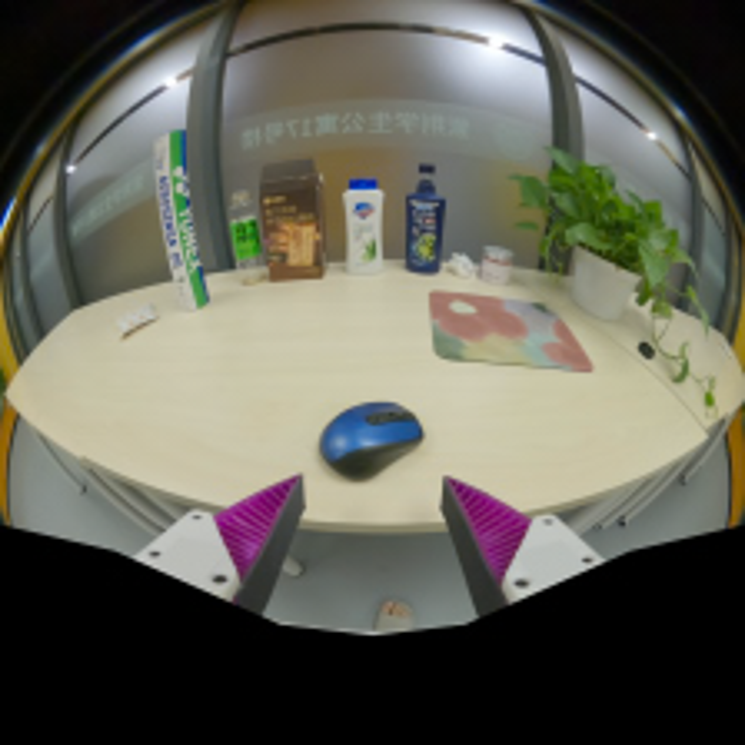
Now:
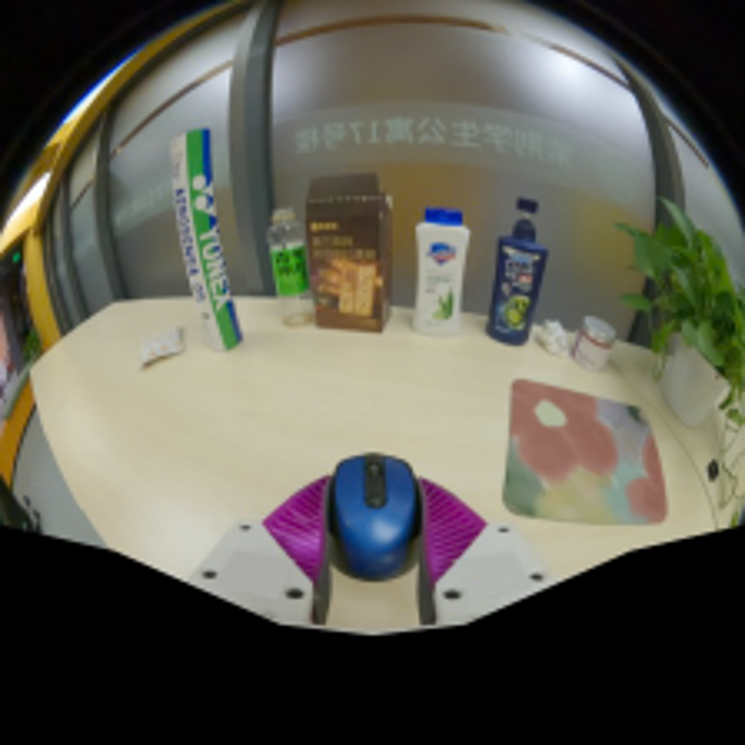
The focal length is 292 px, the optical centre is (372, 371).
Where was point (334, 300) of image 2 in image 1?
[283, 257]
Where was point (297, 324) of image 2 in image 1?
[253, 282]
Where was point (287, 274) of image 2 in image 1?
[244, 241]
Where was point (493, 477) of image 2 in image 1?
[424, 341]
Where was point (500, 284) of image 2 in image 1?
[411, 229]
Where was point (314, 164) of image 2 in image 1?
[256, 158]
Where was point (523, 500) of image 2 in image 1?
[450, 351]
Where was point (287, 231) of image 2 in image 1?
[244, 207]
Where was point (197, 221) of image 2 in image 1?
[177, 202]
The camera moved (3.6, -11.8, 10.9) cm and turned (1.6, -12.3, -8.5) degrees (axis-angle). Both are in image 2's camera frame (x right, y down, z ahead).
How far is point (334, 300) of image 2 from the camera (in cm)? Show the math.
Match in image 1: (283, 257)
Lens distortion: too large to triangulate
Estimated depth ~ 46.1 cm
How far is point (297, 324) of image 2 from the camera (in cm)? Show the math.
Match in image 1: (253, 282)
Lens distortion: too large to triangulate
Estimated depth ~ 50.5 cm
